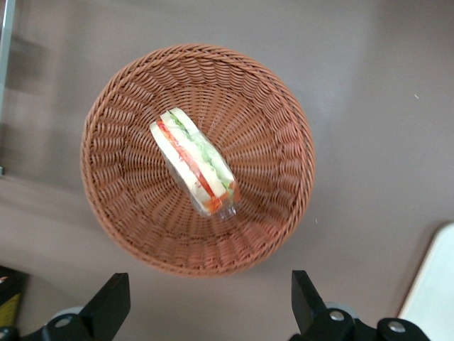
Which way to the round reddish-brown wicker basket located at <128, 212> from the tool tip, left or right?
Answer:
left
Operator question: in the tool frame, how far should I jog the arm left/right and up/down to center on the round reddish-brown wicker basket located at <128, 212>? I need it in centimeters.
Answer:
12.7 cm to the left, 3.7 cm down
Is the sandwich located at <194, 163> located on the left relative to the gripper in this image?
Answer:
yep
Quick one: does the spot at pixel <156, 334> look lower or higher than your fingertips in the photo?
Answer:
lower
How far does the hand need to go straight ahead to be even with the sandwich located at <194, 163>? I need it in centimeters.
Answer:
13.8 cm
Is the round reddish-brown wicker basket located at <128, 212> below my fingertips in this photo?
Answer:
nope
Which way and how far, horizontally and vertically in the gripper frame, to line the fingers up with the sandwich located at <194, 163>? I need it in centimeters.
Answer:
2.4 cm to the left, 4.2 cm up
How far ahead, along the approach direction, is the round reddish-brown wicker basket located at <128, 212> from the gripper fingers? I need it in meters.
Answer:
0.216 m
